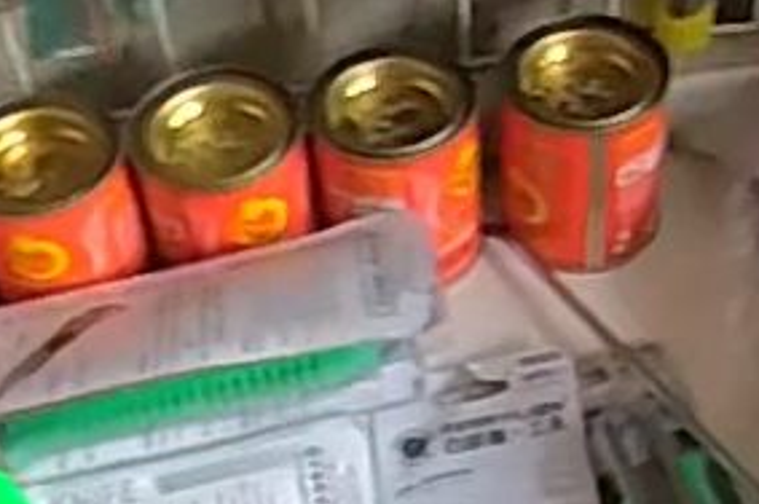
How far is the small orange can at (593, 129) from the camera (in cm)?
52.5
